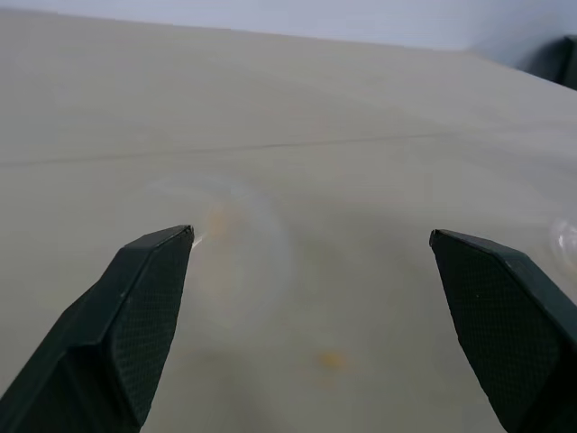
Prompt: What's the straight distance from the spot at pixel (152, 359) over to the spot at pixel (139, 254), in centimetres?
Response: 2.1 centimetres

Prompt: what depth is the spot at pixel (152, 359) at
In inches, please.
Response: Approximately 2.8 inches.

